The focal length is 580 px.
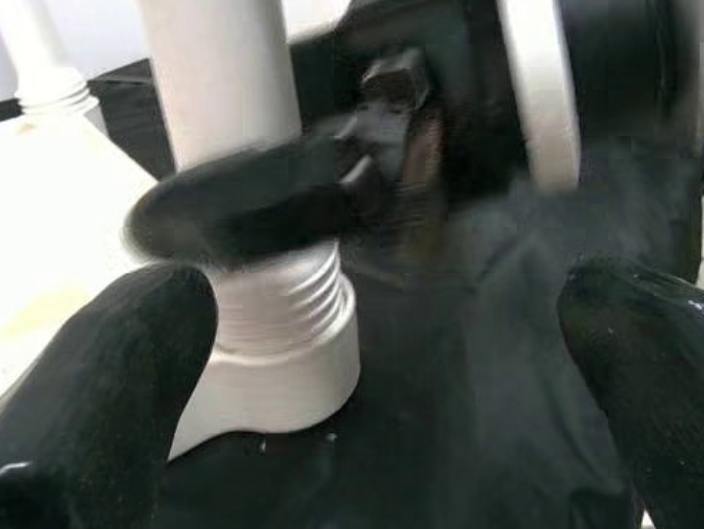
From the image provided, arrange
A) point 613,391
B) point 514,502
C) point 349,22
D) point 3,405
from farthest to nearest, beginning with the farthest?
point 514,502 → point 349,22 → point 613,391 → point 3,405

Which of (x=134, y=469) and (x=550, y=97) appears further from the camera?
(x=550, y=97)

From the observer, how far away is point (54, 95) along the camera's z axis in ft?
1.21

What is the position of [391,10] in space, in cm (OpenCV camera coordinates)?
(0.8, -5.3, 11.8)

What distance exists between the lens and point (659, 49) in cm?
11.2

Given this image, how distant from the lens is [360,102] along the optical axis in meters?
0.13

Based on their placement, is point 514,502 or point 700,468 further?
point 514,502

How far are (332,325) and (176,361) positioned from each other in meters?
0.13

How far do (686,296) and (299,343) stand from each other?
146mm

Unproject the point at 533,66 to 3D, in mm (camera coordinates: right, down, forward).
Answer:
(32, -35, 102)

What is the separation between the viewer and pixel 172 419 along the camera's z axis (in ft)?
0.27

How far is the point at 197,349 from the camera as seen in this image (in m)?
0.09

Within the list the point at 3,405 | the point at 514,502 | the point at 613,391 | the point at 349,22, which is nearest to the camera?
the point at 3,405

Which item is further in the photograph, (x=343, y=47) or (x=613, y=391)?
(x=343, y=47)

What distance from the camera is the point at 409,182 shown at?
4.43 inches

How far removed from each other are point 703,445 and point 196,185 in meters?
0.09

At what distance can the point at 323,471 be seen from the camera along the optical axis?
0.715 feet

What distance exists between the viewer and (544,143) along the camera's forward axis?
0.11m

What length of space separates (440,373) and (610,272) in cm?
16.6

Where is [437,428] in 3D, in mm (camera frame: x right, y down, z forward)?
(33, 64, 227)

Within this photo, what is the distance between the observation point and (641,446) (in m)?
0.08
